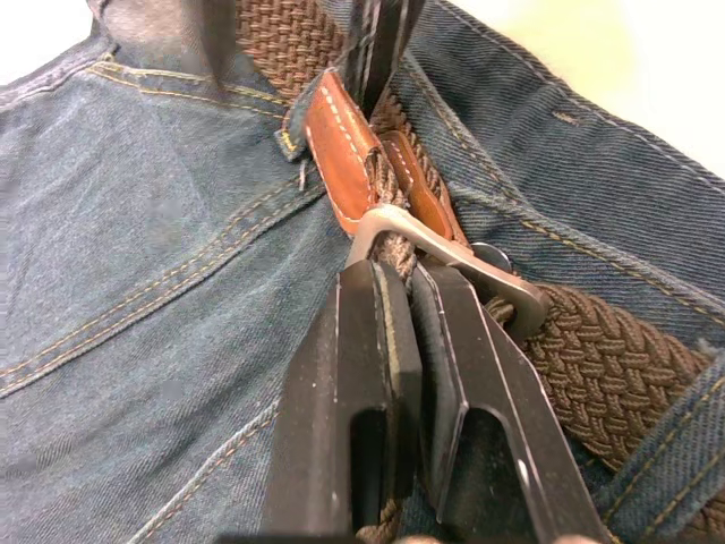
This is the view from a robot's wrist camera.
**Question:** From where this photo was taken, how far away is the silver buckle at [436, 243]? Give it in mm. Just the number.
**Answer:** 89

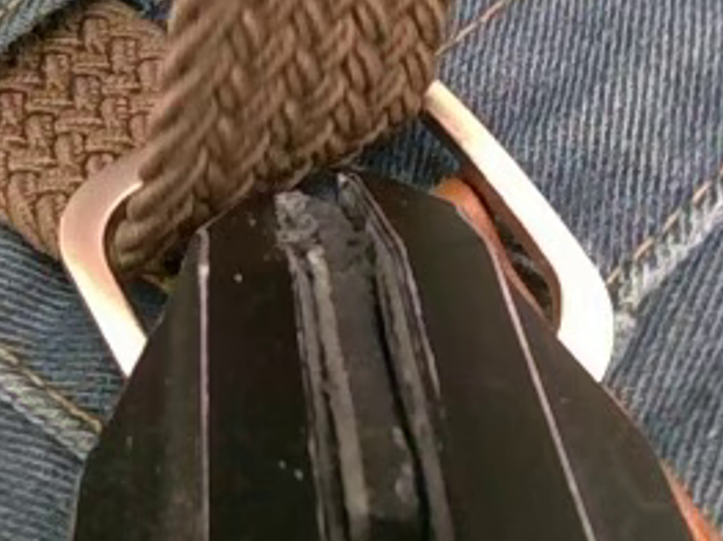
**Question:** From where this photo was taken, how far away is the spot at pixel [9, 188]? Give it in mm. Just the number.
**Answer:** 107

